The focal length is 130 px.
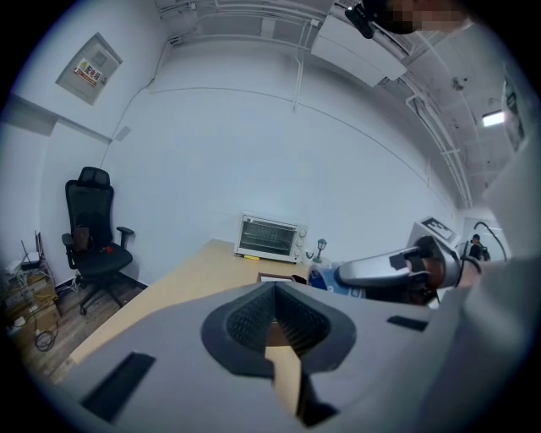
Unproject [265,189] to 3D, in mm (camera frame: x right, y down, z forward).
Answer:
(-51, -205, 973)

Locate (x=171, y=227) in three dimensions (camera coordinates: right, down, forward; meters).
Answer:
(-0.831, 0.097, 0.894)

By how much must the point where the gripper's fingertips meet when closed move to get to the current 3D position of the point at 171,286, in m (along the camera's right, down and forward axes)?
(-0.347, 0.184, 0.223)

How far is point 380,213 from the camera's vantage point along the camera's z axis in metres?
1.134

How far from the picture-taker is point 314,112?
99.3 centimetres

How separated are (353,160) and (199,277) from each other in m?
1.485

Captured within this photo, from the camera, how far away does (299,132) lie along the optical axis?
98.3 centimetres

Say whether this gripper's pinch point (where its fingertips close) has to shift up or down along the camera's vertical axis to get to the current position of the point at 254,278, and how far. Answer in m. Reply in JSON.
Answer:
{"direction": "down", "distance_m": 0.229}

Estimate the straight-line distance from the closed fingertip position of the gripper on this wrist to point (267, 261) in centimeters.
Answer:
69.7

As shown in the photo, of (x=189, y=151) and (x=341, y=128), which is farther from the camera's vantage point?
(x=341, y=128)

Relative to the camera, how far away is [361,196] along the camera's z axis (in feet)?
3.569

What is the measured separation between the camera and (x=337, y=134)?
103.0cm

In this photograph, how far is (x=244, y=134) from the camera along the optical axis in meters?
0.929

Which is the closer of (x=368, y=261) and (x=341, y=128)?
(x=368, y=261)

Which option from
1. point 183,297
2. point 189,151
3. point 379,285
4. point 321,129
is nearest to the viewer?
point 379,285

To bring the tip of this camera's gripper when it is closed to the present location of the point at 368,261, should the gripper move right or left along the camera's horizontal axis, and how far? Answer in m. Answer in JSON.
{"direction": "right", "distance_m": 0.102}

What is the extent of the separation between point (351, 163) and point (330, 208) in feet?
1.653

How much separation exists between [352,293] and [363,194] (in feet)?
4.294

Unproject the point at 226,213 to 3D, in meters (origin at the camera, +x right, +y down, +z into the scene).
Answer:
(-0.343, -0.021, 0.948)

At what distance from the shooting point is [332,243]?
1073 mm

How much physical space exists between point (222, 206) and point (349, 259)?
1.259 m

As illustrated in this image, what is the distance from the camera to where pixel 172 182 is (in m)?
0.875

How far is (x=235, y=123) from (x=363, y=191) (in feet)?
4.365

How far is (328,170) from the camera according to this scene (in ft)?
3.378

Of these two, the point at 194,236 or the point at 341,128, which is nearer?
the point at 194,236

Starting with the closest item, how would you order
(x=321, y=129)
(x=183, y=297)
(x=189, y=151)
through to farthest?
(x=183, y=297) → (x=189, y=151) → (x=321, y=129)

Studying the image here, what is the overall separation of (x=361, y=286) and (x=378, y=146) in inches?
68.34
